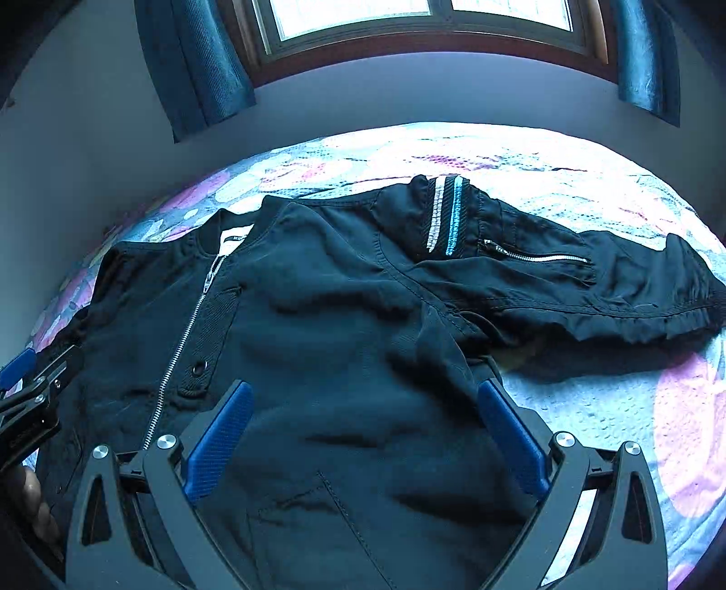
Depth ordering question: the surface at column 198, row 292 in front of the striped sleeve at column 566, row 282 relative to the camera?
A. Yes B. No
B.
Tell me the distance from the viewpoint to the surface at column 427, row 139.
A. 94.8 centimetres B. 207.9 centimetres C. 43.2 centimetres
C.
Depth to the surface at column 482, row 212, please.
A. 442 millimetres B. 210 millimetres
B.
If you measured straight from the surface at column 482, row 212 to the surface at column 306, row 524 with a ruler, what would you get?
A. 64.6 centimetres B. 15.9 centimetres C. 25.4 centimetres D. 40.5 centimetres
C.
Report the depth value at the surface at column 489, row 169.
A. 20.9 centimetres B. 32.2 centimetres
B.
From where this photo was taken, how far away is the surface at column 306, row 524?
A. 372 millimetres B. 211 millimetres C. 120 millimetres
C.
